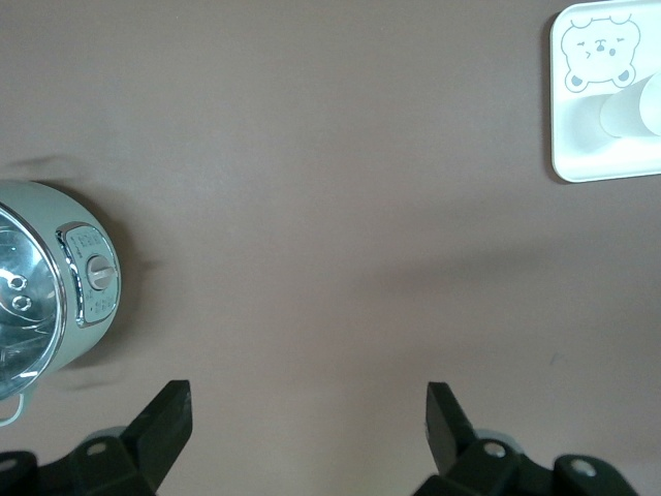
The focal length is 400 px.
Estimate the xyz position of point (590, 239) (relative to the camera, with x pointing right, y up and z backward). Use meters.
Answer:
(0.359, 0.018, -0.556)

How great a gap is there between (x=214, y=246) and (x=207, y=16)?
0.29m

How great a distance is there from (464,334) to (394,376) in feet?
0.39

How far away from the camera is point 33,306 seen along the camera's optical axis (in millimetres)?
470

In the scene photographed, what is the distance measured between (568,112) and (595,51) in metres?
0.08

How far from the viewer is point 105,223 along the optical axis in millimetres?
537

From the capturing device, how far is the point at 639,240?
0.56m

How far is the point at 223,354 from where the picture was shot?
0.57 meters

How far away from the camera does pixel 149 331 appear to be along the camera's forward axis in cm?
56.2

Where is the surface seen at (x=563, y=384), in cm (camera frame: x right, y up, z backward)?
(34.0, -19.6, -58.8)

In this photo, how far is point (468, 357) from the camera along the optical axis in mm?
578

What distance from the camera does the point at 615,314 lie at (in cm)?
57.4

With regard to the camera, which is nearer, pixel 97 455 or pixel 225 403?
pixel 97 455

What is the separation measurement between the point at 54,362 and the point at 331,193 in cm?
37.8

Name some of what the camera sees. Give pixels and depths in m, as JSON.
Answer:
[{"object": "tray", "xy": [563, 155], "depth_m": 0.535}]

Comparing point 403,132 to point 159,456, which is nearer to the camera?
point 159,456

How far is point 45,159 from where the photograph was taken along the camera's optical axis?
523 millimetres

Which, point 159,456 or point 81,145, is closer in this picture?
point 159,456
